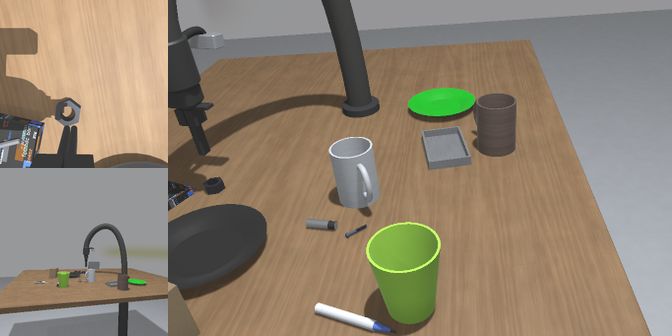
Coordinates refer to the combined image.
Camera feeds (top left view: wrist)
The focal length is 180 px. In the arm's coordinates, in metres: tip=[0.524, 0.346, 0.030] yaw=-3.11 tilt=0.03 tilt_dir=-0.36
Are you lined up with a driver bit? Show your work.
Driver bit: at (7, 144)
Where the gripper would land: (75, 111)
Error right in the picture ≈ -0.097 m
Error up in the picture ≈ -0.046 m
Picture right, in the arm's axes = (cos(yaw), sin(yaw)) = (cos(-3.11), sin(-3.11)) = (-1.000, -0.032)
Picture up, in the arm's axes = (-sin(yaw), cos(yaw)) = (0.032, -1.000)
Move = error right × picture right + error up × picture up = -0.097 × (-1.000, -0.032) + (-0.046) × (0.032, -1.000) = (0.096, 0.049) m
Goal = tip + move = (0.524, 0.346) + (0.096, 0.049) = (0.620, 0.395) m
Distance to move = √(0.096² + 0.049²) = 0.108 m
Lined up (within 0.02 m)? 0.108 ≥ 0.02, so no
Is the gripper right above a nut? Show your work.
Nut: at (64, 118)
Where the gripper would land: (75, 111)
Error right in the picture ≈ -0.014 m
Error up in the picture ≈ -0.007 m
Picture right, in the arm's axes = (cos(yaw), sin(yaw)) = (cos(-3.11), sin(-3.11)) = (-1.000, -0.032)
Picture up, in the arm's axes = (-sin(yaw), cos(yaw)) = (0.032, -1.000)
Move = error right × picture right + error up × picture up = -0.014 × (-1.000, -0.032) + (-0.007) × (0.032, -1.000) = (0.014, 0.007) m
Goal = tip + move = (0.524, 0.346) + (0.014, 0.007) = (0.538, 0.353) m
Distance to move = √(0.014² + 0.007²) = 0.016 m
Lined up (within 0.02 m)? 0.016 < 0.02, so yes
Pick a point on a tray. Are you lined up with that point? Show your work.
Tray: at (8, 133)
Where the gripper would land: (75, 111)
Error right in the picture ≈ -0.096 m
Error up in the picture ≈ -0.033 m
Picture right, in the arm's axes = (cos(yaw), sin(yaw)) = (cos(-3.11), sin(-3.11)) = (-1.000, -0.032)
Picture up, in the arm's axes = (-sin(yaw), cos(yaw)) = (0.032, -1.000)
Move = error right × picture right + error up × picture up = -0.096 × (-1.000, -0.032) + (-0.033) × (0.032, -1.000) = (0.095, 0.036) m
Goal = tip + move = (0.524, 0.346) + (0.095, 0.036) = (0.619, 0.382) m
Distance to move = √(0.095² + 0.036²) = 0.102 m
Lined up (within 0.02 m)? 0.102 ≥ 0.02, so no
